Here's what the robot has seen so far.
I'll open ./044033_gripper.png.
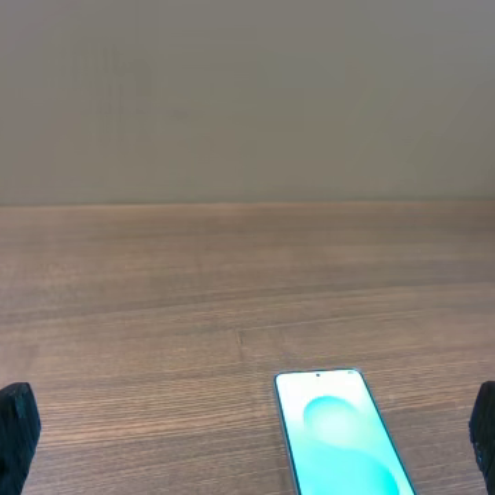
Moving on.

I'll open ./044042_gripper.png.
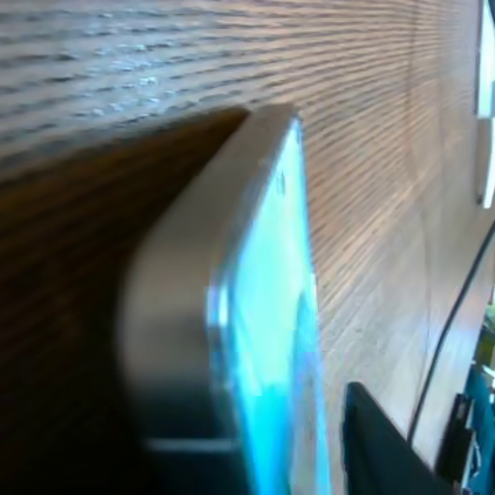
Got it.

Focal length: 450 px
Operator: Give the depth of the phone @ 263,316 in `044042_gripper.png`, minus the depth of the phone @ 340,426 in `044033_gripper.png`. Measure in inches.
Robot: -9.7
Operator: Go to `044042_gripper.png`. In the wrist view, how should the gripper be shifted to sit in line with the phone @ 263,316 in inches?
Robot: left by 0.1 and up by 1.6
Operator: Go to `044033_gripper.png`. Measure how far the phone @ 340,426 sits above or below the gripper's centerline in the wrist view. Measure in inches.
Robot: down by 6.6
